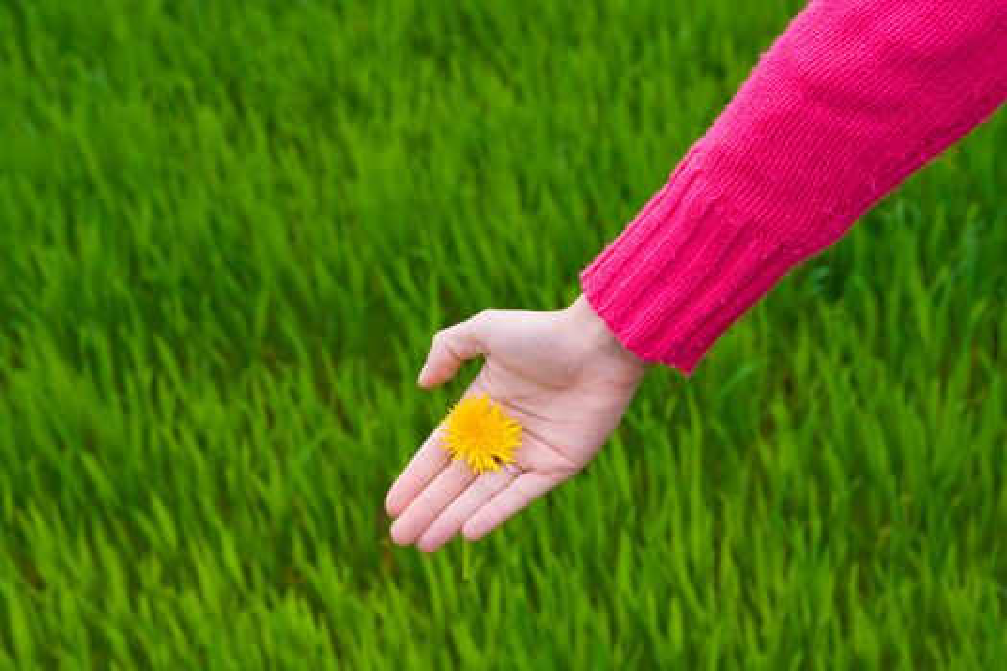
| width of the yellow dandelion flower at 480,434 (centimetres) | 4 |
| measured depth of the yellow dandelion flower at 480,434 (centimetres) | 127 |
